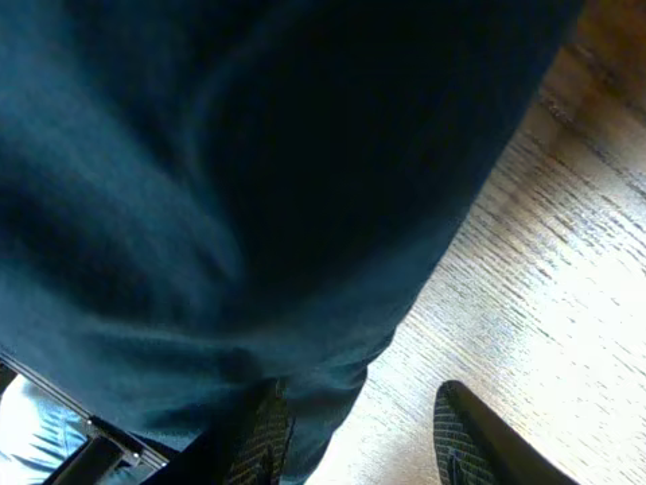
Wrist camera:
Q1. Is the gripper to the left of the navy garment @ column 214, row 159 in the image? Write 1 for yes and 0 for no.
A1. 0

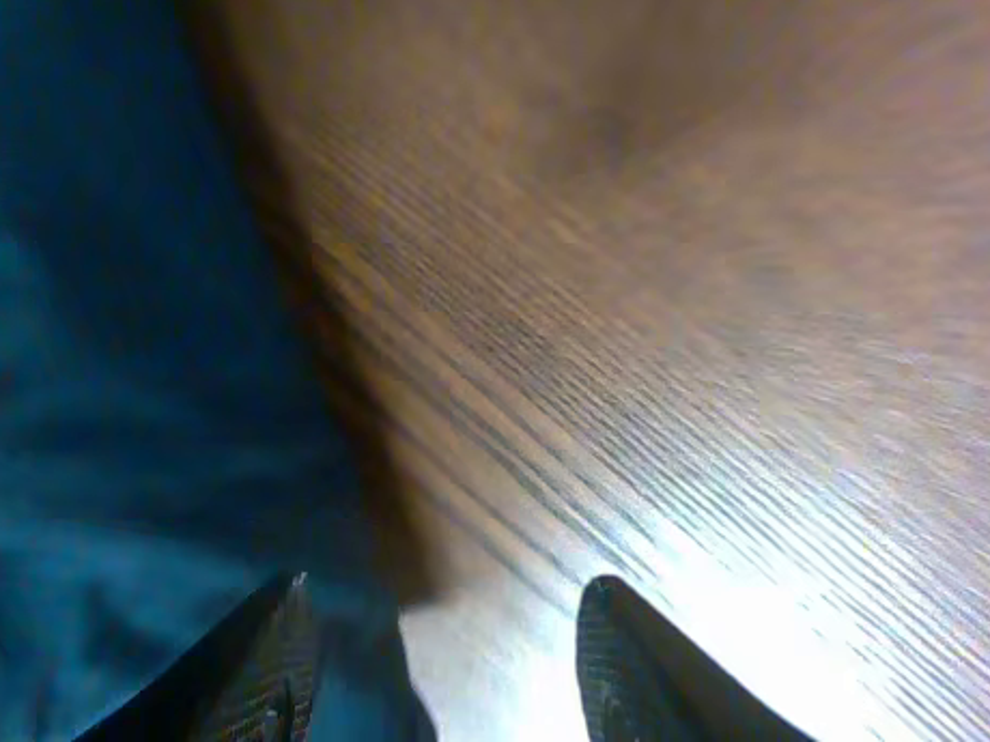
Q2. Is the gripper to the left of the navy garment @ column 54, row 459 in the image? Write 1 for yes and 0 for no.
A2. 0

